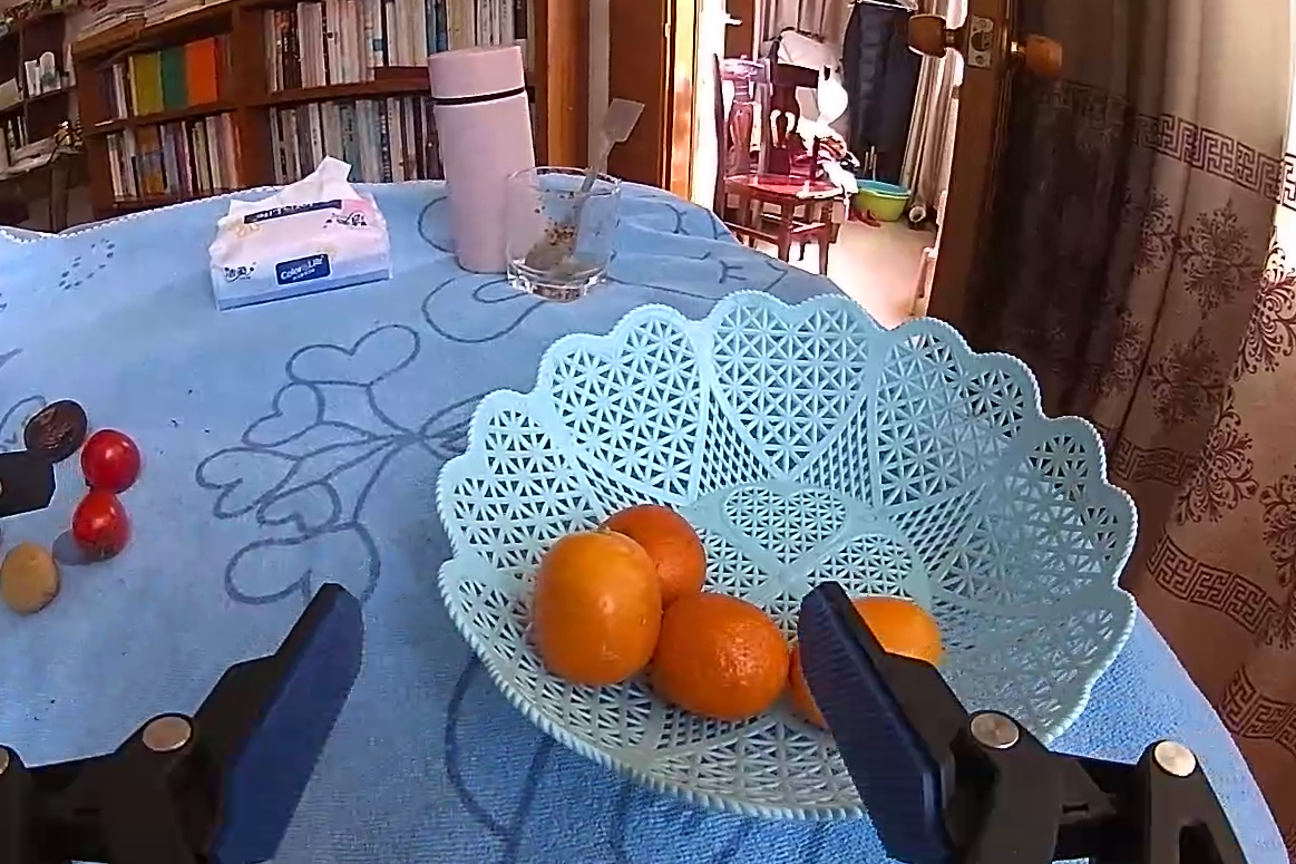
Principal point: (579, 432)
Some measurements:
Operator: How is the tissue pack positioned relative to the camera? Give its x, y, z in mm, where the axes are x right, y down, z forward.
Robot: [-175, -121, 428]
